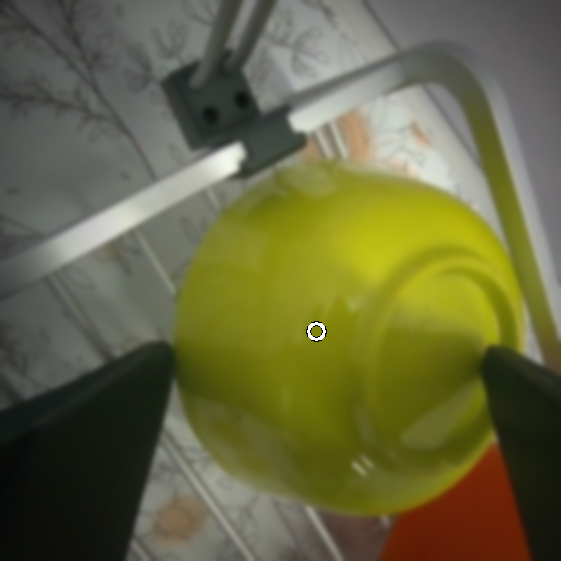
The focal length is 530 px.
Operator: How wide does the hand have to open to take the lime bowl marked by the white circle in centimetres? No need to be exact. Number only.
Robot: 8
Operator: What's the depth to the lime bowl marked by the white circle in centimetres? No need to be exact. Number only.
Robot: 12
